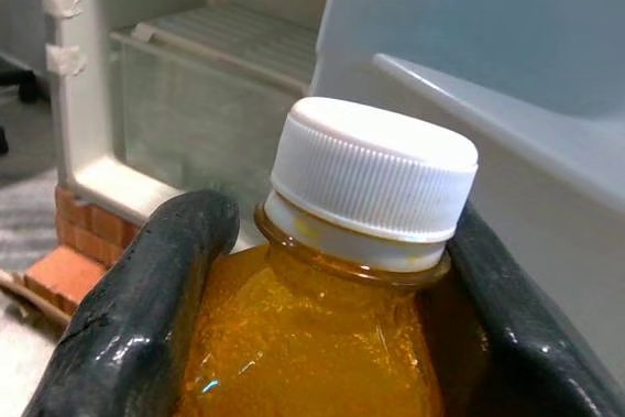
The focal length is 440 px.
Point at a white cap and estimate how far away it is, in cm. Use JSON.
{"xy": [381, 173], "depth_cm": 5.9}
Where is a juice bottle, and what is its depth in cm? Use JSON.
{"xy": [310, 357], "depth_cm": 6.6}
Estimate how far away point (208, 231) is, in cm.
7.2
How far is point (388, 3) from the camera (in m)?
0.281
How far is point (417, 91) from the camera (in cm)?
25.8
